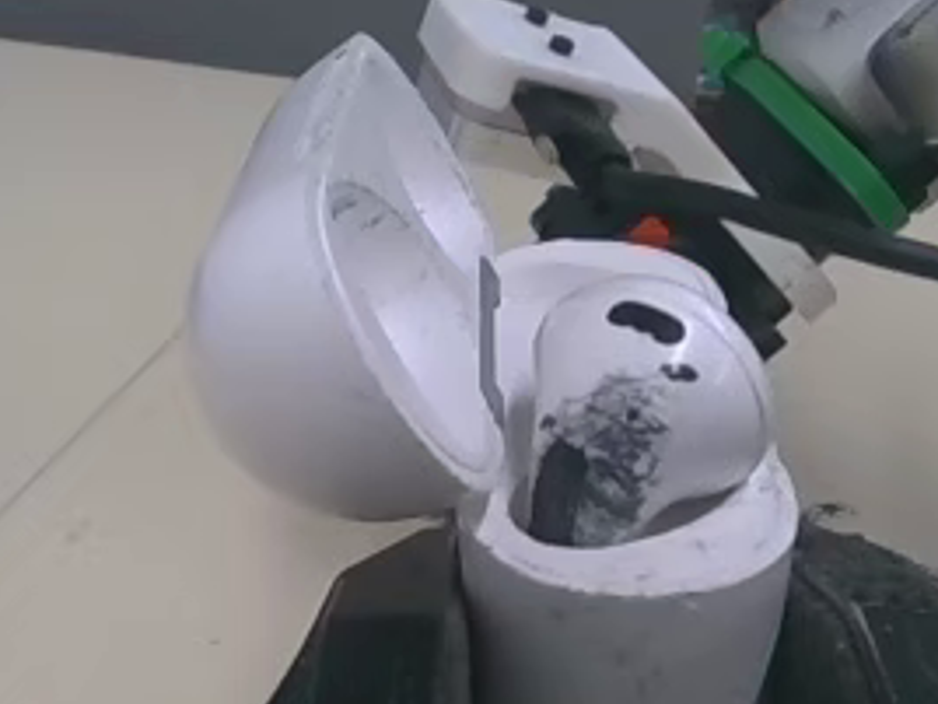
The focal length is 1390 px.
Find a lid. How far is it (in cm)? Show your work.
Position in the image: (341, 295)
Edge pixels: (194, 285), (491, 271)
Size in the image = √((491 − 194)² + (285 − 271)²) = 297 px
Physical size ≈ 2.0 cm
Depth = focal length × physical size ÷ size in the image = 1390 × 2.0 ÷ 297 = 9.4 cm
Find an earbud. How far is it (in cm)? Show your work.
Position in the image: (652, 401)
Edge pixels: (538, 408), (772, 418)
Size in the image = √((772 − 538)² + (418 − 408)²) = 234 px
Physical size ≈ 1.4 cm
Depth = focal length × physical size ÷ size in the image = 1390 × 1.4 ÷ 234 = 8.3 cm
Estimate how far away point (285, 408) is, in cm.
8.9
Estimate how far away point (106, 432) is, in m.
0.394
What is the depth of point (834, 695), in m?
0.074
